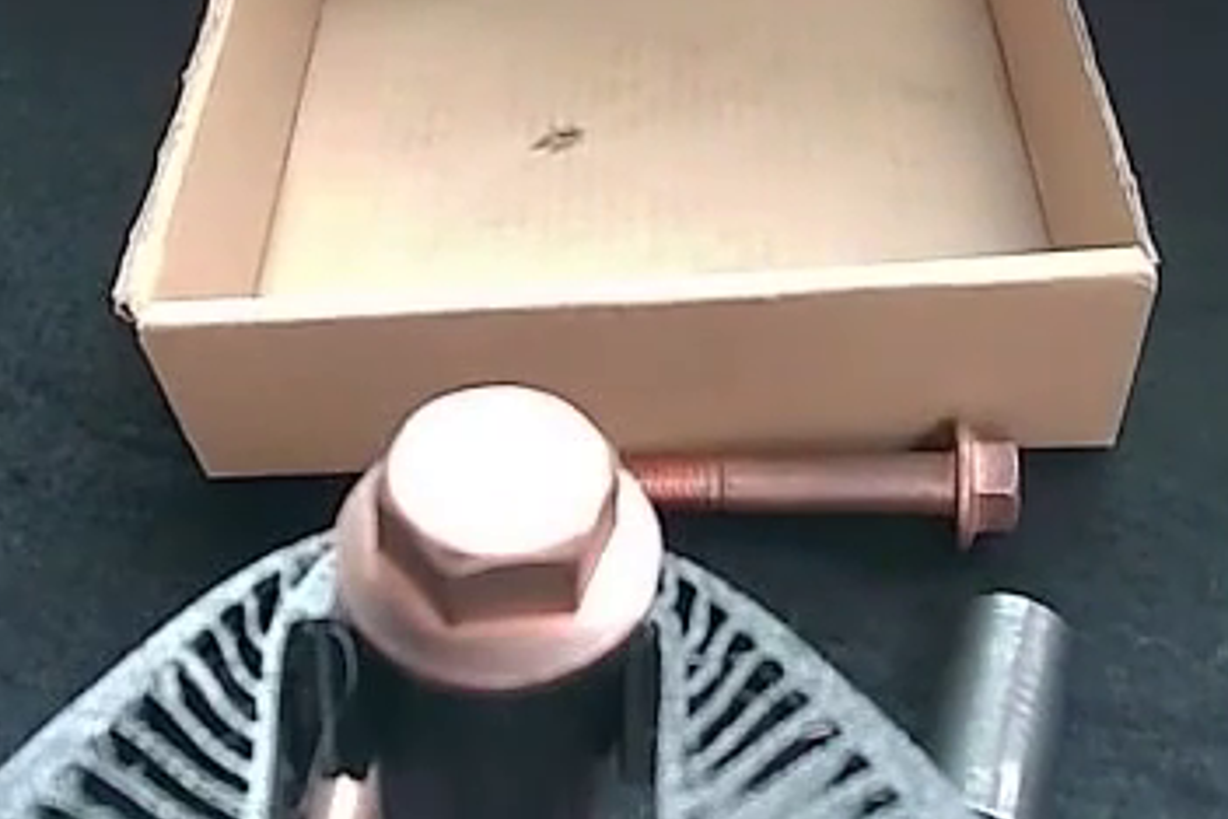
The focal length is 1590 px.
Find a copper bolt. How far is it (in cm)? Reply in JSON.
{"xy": [495, 512], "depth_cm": 11.0}
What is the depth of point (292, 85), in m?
0.334
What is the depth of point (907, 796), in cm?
9.6
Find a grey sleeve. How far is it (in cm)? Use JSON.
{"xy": [1009, 701], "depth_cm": 22.9}
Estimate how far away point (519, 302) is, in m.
0.237
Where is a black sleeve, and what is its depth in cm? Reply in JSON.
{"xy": [470, 813], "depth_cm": 12.3}
